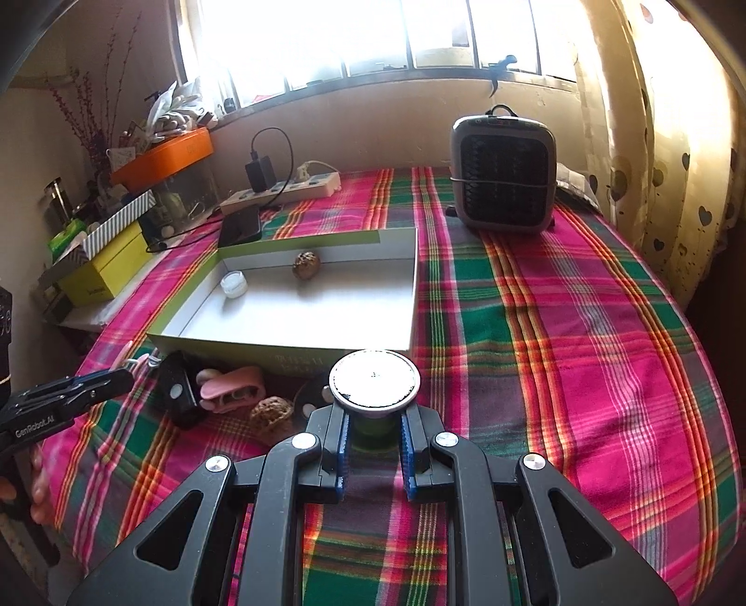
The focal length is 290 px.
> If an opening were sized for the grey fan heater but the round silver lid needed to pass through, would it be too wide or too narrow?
Too wide.
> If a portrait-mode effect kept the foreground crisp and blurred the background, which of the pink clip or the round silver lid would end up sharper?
The round silver lid.
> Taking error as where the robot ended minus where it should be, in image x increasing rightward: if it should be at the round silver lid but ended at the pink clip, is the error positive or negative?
Negative.
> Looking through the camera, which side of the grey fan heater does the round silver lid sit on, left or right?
Left.
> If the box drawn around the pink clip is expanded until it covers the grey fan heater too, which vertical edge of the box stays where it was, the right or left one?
Left.
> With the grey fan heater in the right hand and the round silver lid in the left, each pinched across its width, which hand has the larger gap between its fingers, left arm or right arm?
Right arm.
